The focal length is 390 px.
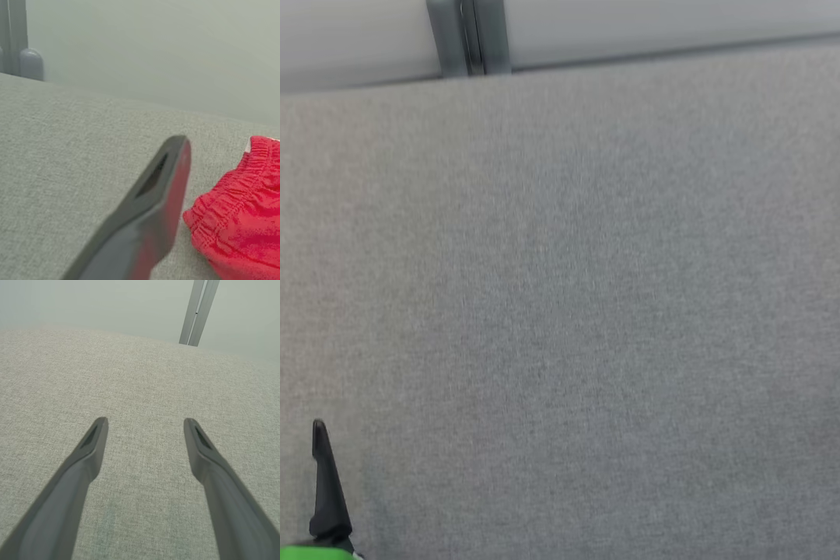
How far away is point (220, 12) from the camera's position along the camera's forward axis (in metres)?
0.670

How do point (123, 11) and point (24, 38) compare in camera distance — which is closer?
point (123, 11)

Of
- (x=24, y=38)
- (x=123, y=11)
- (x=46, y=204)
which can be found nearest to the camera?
(x=46, y=204)

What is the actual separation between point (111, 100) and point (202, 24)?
329 mm

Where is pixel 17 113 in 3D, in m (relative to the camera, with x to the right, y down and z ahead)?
(-0.107, -0.024, 0.391)

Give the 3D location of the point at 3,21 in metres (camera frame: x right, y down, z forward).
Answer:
(-0.238, -0.214, 0.769)

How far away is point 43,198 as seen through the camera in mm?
306

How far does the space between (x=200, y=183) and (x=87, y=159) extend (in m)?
0.095

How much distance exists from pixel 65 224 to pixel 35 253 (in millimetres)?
26

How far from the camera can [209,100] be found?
0.779 m

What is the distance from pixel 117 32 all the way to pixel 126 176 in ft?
1.523

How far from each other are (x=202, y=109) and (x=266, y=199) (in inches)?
21.55

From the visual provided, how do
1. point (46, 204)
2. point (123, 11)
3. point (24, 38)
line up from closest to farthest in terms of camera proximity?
point (46, 204)
point (123, 11)
point (24, 38)

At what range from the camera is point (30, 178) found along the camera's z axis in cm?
31.9

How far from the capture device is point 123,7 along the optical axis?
0.705m

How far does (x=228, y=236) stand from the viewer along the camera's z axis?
238 millimetres

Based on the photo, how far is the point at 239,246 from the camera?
234 mm

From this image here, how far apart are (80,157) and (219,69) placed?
0.461m

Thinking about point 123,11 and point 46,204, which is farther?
point 123,11

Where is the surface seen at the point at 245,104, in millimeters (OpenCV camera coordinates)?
(209, -71, 769)

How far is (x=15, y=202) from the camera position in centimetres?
30.0

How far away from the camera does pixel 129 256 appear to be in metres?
0.076
